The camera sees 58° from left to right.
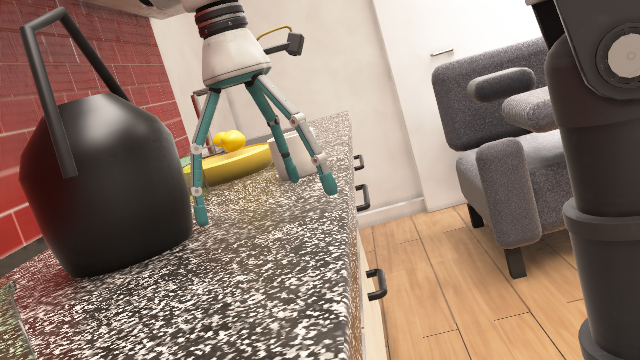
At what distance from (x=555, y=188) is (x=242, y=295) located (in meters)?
2.16

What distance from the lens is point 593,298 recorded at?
1.697 feet

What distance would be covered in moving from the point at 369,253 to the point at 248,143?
5.560 feet

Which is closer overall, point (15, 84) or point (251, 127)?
point (15, 84)

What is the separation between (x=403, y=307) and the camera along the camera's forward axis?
100.82 inches

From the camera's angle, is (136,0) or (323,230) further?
(136,0)

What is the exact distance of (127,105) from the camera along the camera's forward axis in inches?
31.50

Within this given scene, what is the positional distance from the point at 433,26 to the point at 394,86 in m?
0.46

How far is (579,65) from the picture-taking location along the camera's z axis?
0.44 m

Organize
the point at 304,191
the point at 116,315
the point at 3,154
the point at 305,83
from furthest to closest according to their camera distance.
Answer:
1. the point at 305,83
2. the point at 3,154
3. the point at 304,191
4. the point at 116,315

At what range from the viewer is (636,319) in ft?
1.59

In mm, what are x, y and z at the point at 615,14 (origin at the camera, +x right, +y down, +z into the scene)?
(218, -122, 424)

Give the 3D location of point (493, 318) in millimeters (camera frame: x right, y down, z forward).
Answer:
(674, 538, 2237)

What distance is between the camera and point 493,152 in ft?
7.71

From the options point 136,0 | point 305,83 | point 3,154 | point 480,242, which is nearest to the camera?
point 3,154

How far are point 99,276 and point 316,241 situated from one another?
321 millimetres

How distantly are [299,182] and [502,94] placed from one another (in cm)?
192.7

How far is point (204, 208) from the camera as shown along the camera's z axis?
69.9 cm

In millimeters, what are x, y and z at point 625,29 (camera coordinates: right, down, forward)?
(224, -110, 422)

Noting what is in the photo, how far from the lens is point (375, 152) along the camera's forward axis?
3.93 metres

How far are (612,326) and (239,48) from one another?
0.47m

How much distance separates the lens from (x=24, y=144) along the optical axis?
1.25 m

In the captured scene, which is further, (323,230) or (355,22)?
(355,22)
